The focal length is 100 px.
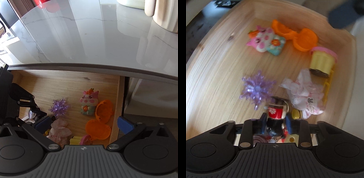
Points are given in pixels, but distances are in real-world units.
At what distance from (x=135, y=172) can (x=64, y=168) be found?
3.5cm

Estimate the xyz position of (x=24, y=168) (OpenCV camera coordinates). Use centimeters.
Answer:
(-3.1, 3.8, 3.0)

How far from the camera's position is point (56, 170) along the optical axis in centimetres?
3.5

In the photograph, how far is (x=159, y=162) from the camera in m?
0.03

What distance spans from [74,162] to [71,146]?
1.4 cm

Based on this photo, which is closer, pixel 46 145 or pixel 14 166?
pixel 14 166

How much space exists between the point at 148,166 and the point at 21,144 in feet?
0.25

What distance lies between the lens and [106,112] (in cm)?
23.6

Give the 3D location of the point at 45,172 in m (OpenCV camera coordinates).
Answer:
(-0.020, 0.039, 0.032)

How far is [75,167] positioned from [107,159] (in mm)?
18

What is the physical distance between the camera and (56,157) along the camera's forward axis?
0.04 m

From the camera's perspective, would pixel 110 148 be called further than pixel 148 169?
Yes

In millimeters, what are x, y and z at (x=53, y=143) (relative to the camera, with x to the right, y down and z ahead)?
(-24, 36, 57)

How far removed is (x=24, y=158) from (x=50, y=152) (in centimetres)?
1.7

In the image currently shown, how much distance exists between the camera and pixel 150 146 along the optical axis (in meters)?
0.05

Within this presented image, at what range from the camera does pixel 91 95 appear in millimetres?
253

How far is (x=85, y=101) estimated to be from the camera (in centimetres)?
24.8

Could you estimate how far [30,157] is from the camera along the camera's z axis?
0.129 feet

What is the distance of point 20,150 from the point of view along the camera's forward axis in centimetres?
4.2

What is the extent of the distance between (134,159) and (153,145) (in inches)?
0.78

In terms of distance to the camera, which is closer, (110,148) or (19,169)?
(19,169)
